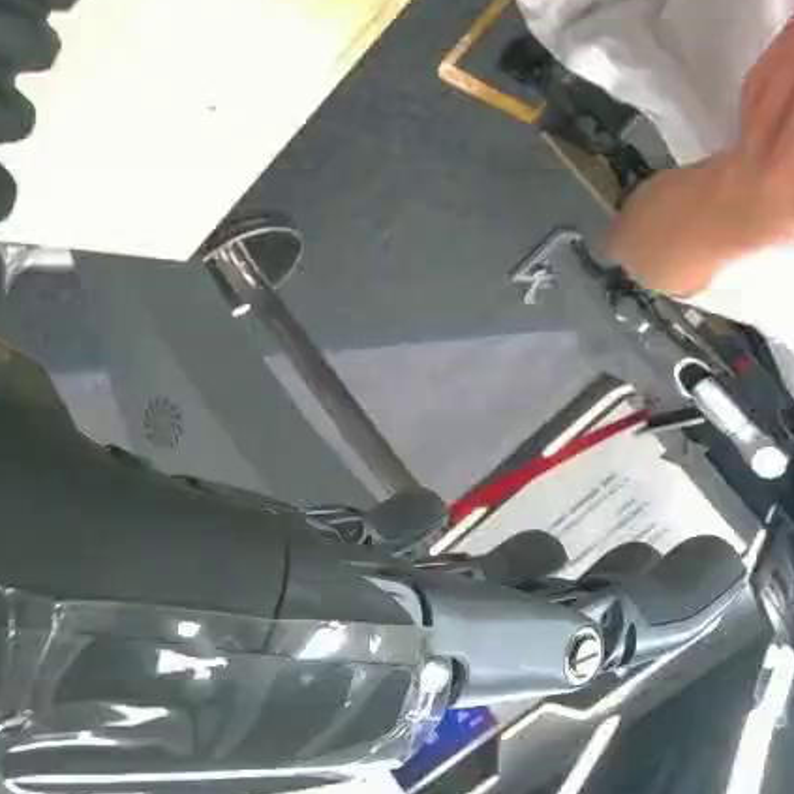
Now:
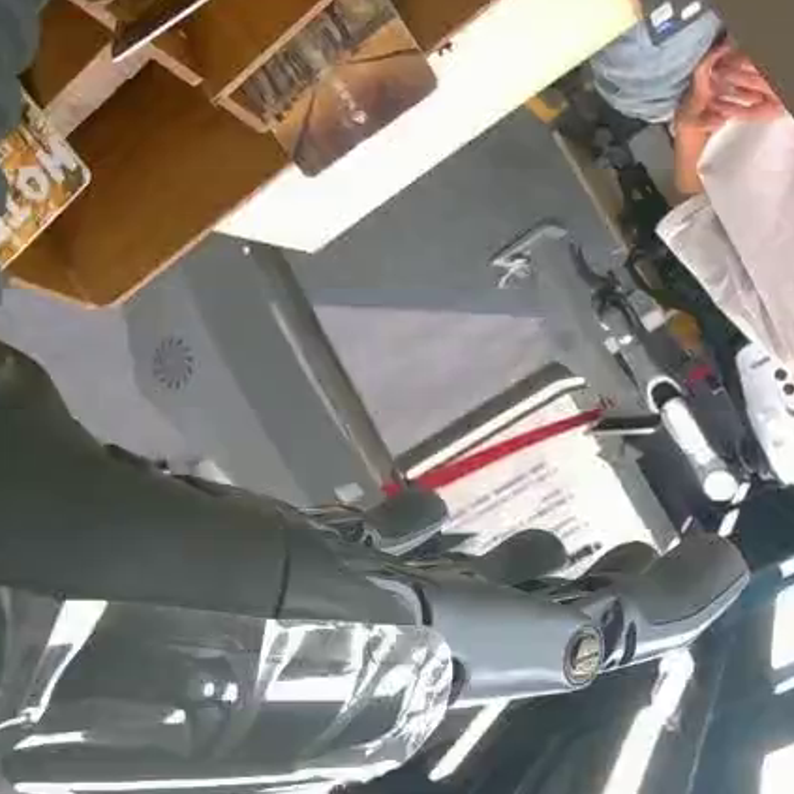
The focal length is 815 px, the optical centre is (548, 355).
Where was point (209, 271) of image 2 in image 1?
[190, 330]
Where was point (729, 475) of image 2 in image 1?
[776, 450]
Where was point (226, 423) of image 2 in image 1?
[225, 475]
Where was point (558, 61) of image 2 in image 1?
out of view
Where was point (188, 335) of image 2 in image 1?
[175, 392]
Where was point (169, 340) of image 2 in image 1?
[157, 401]
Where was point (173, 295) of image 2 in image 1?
[151, 356]
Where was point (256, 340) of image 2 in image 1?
[246, 387]
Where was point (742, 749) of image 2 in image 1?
out of view
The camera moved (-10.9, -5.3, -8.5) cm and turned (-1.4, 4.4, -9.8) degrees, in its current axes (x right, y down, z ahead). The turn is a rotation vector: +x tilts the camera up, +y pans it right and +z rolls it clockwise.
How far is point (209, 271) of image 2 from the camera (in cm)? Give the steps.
In image 1: (190, 330)
Lens distortion: small
With the camera's turn undone = (190, 330) rotated by (1.4, -4.4, 9.8) degrees = (124, 240)
Disparity in x = 124 - 209 = -85 px
Pixels from centre = 124 - 548 = -424 px
Depth = (focal length · move right - pixels from centre · move ahead) / disparity = (815 · (-10.9) - (-424) · (-8.5)) / (-85) = (-8883.5 - 3604) / (-85) = -12487.5 / (-85) = 146.9 cm
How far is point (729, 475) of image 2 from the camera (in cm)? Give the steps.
In image 1: (776, 450)
Lens distortion: small
With the camera's turn undone = (776, 450) rotated by (1.4, -4.4, 9.8) degrees = (692, 460)
Disparity in x = 692 - 729 = -37 px
Pixels from centre = 692 - 548 = 144 px
Depth = (focal length · move right - pixels from centre · move ahead) / disparity = (815 · (-10.9) - 144 · (-8.5)) / (-37) = (-8883.5 - (-1224)) / (-37) = -7659.5 / (-37) = 207.0 cm
